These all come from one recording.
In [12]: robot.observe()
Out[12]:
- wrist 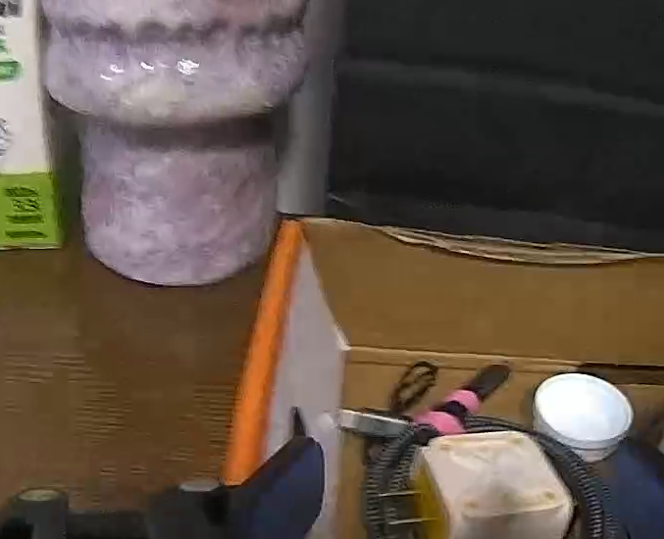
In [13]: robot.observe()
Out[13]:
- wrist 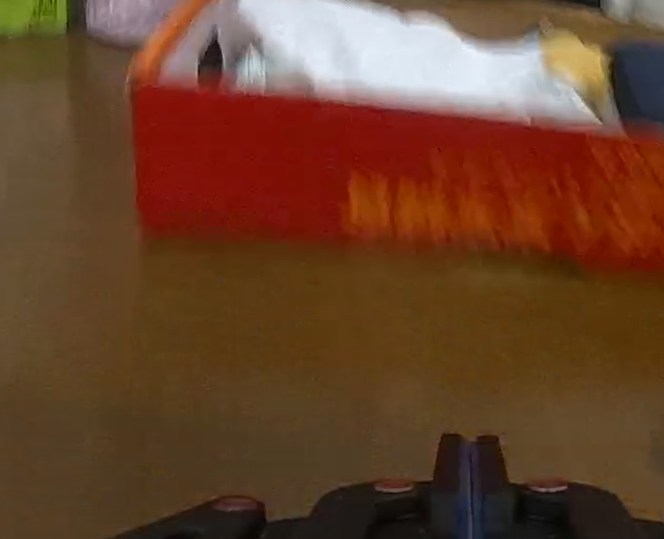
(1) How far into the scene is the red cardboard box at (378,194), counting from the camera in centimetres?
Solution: 28.2 cm
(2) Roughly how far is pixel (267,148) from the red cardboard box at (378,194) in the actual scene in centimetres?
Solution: 4.7 cm
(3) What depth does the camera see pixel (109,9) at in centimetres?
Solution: 51.0 cm
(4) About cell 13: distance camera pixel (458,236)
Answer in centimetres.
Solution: 29.3 cm
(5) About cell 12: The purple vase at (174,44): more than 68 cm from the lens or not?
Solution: no
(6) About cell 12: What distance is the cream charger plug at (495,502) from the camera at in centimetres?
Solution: 21.8 cm
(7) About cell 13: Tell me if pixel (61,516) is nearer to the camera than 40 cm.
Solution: yes
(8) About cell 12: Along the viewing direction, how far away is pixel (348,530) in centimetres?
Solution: 24.9 cm
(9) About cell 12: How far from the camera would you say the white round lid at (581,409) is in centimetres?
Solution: 28.1 cm
